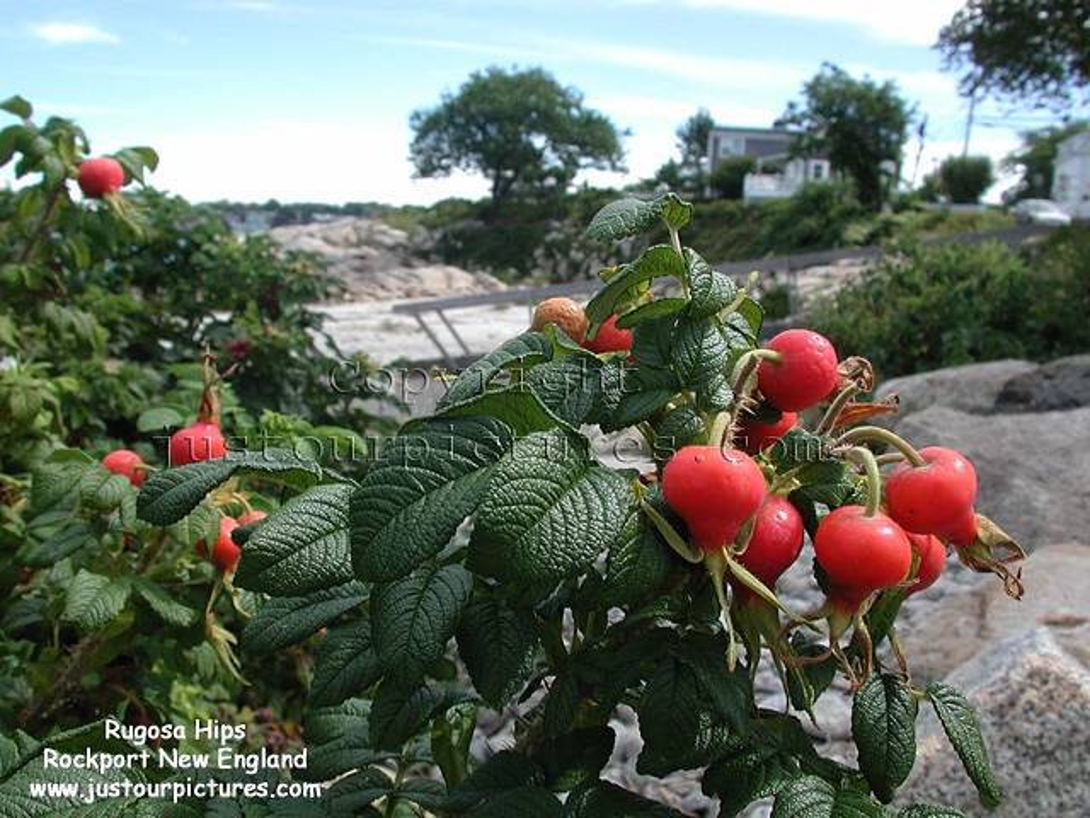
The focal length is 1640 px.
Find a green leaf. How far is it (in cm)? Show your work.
Location: (212, 474)
Opposite edges: (137, 501), (312, 460)
Size in pixels = sqrt((312 - 137)^2 + (501 - 460)^2) = 180 px
Actual size ≈ 4.8 cm
Depth = focal length * actual size / size in pixels = 1640 * 4.8 / 180 = 43.7 cm
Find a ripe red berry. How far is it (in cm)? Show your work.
Location: (712, 491)
Opposite edges: (683, 449), (736, 535)
Size in pixels = sqrt((736 - 683)^2 + (535 - 449)^2) = 101 px
Actual size ≈ 2.5 cm
Depth = focal length * actual size / size in pixels = 1640 * 2.5 / 101 = 40.6 cm
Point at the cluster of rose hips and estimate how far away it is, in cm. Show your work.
Location: (768, 513)
Opposite edges: (533, 322), (942, 564)
Size in pixels = sqrt((942 - 533)^2 + (564 - 322)^2) = 475 px
Actual size ≈ 12.0 cm
Depth = focal length * actual size / size in pixels = 1640 * 12.0 / 475 = 41.4 cm
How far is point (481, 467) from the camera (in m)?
0.411
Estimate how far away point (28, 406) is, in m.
0.615
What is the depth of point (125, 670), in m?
0.569
